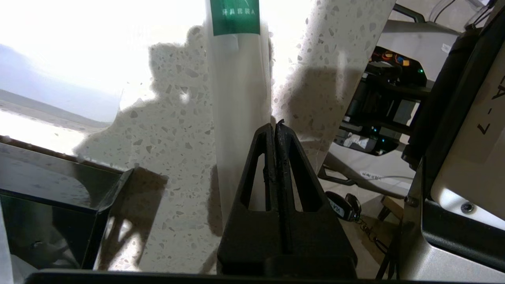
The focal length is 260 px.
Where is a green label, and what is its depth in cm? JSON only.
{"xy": [236, 19], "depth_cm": 12.1}
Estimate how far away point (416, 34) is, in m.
0.77
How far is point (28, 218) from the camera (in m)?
0.14
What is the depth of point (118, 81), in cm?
13.7
